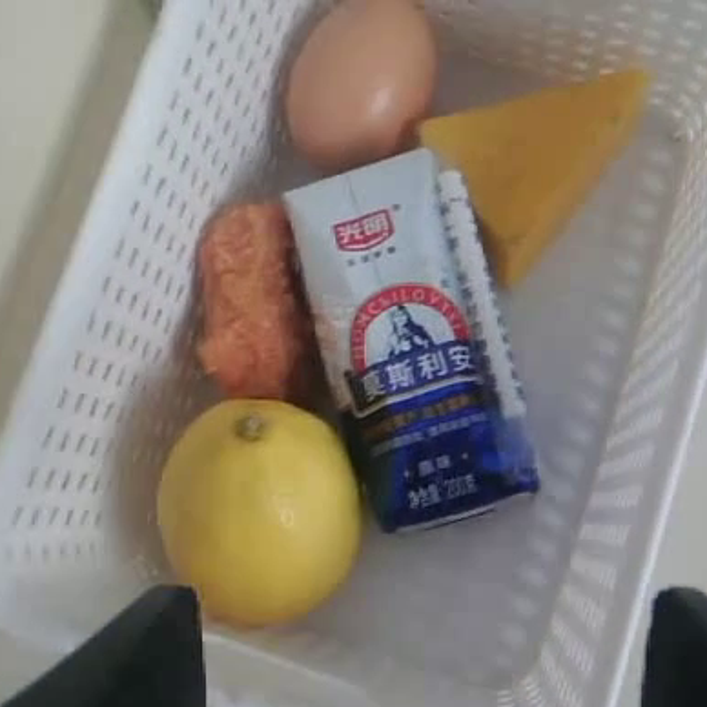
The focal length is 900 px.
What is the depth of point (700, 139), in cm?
27.5
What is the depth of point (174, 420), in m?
0.277
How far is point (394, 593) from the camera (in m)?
0.274
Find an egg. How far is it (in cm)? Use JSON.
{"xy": [361, 82], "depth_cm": 26.2}
